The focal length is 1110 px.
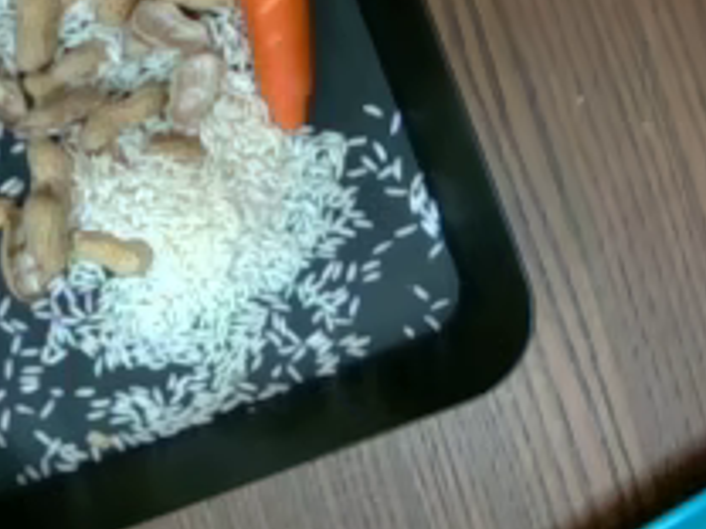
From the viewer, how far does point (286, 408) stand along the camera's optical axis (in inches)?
13.60

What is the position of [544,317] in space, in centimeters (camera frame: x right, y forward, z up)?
(5.7, 35.7, -1.6)

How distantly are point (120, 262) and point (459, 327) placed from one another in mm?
106

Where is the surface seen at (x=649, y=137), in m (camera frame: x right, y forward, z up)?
(0.089, 0.354, 0.040)

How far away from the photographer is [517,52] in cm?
34.3

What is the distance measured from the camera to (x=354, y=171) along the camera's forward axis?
0.338 m

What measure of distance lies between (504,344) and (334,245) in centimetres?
5.7

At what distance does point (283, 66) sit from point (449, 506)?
0.149m

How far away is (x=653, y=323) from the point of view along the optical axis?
36.3cm

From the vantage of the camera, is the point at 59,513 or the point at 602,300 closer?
the point at 59,513

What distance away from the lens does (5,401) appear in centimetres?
33.3

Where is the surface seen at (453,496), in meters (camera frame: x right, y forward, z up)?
(0.030, 0.361, -0.072)

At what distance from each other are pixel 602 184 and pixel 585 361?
55mm

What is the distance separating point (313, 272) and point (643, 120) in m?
0.111

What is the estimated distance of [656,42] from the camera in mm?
350

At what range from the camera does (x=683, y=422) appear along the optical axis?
36.9cm

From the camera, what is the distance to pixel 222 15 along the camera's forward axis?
323mm

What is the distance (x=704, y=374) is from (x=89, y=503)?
195 mm

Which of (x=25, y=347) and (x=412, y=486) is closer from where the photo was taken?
(x=25, y=347)

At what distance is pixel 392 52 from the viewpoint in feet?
1.084
